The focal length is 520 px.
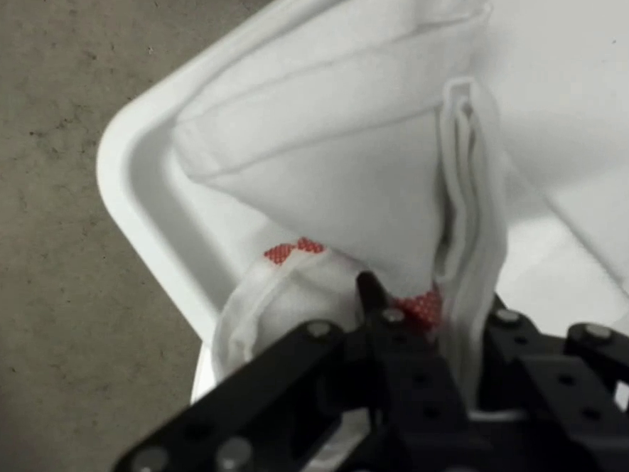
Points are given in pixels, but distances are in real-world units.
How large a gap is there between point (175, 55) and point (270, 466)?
1.072 meters

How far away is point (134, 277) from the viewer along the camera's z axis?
3.886 feet

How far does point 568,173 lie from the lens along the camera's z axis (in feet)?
0.670

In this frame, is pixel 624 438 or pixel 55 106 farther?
pixel 55 106

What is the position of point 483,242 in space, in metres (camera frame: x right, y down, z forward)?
(0.045, 0.002, 0.138)

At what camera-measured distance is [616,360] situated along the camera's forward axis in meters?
0.112

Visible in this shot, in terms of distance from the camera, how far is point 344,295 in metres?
0.152

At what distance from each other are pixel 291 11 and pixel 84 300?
3.835ft

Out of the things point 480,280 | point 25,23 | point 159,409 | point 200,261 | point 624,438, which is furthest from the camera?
point 159,409

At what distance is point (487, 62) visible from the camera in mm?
197

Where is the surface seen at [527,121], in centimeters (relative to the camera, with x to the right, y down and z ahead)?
(8.3, -4.4, 20.1)

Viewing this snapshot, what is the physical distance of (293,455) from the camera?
0.109 metres

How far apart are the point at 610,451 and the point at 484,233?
0.225 ft

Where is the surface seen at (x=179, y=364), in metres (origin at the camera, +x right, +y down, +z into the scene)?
(-0.316, 0.301, 1.227)

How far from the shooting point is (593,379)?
0.318 feet

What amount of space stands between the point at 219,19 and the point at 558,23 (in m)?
0.949

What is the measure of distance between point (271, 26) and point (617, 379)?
0.160m

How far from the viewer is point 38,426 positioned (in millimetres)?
1316

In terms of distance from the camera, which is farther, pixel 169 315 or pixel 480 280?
pixel 169 315

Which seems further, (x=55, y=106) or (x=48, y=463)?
(x=48, y=463)

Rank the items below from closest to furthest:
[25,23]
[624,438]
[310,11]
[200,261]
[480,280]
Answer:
1. [624,438]
2. [480,280]
3. [310,11]
4. [200,261]
5. [25,23]

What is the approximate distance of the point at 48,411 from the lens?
1301 millimetres

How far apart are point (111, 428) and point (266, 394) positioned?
1.363 metres
